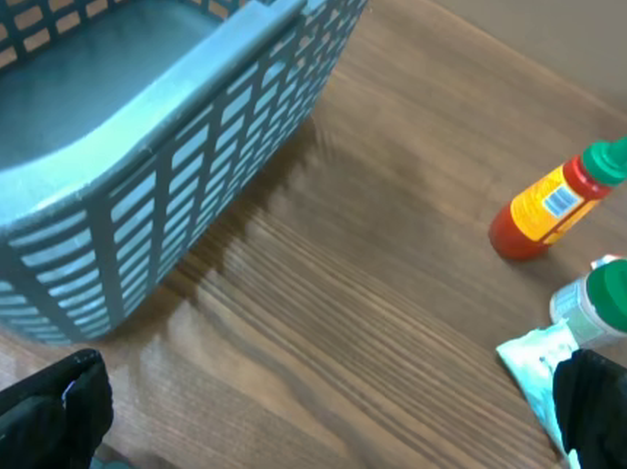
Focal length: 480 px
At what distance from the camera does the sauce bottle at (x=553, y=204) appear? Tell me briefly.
Looks like 43.8cm.
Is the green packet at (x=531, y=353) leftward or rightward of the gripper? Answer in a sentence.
It's right for the green packet at (x=531, y=353).
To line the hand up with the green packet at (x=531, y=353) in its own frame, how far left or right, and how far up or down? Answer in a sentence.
It's 17.6cm right and 23.8cm down in the gripper's frame.
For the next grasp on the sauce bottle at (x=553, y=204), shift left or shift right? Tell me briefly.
Right.
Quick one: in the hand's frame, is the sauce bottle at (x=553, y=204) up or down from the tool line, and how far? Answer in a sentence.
You'd move 11.8cm down.
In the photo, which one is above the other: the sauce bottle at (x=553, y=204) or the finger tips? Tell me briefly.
The sauce bottle at (x=553, y=204) appears above the finger tips in the photo.
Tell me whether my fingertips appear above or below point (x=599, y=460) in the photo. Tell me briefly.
In the photo, the fingertips are above point (x=599, y=460).
